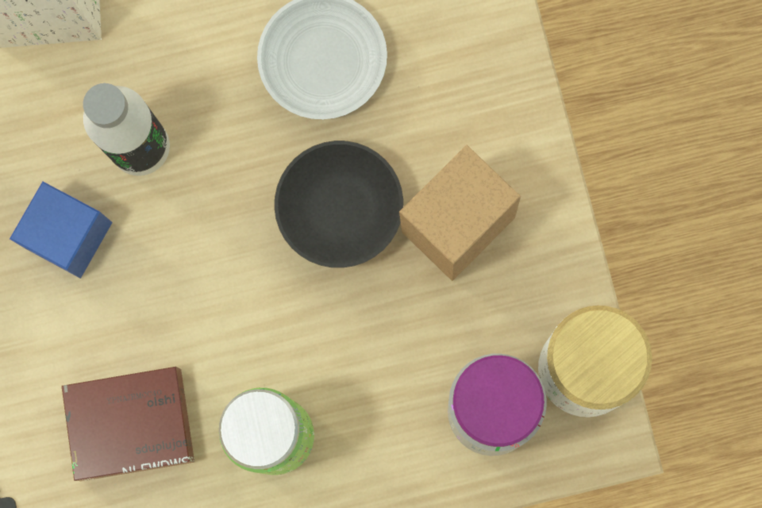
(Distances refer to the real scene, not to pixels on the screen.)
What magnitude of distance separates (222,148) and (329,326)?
16.6 centimetres

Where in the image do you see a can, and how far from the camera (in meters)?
(594, 361), 1.139 meters

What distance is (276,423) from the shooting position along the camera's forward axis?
1.123m

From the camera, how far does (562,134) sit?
1.276 metres

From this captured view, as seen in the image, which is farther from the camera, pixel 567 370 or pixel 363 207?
pixel 363 207

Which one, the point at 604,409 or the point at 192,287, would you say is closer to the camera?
the point at 604,409

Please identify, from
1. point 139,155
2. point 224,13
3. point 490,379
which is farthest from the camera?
point 224,13

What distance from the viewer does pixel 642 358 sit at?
113.8 centimetres

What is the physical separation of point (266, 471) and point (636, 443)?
0.294m

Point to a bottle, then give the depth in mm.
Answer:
(125,128), 1170 mm

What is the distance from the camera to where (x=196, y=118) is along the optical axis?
1.288 metres

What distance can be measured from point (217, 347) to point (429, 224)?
0.678 feet

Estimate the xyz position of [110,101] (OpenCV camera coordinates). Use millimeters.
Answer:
(-192, -108, 1148)

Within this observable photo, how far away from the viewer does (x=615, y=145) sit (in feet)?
6.791

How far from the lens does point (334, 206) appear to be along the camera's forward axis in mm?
1270

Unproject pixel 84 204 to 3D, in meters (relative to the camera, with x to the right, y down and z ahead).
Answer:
(-0.226, -0.038, 1.229)

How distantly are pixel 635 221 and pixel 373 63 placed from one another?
0.849m

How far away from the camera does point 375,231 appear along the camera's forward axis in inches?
49.62

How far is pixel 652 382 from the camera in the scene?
79.64 inches
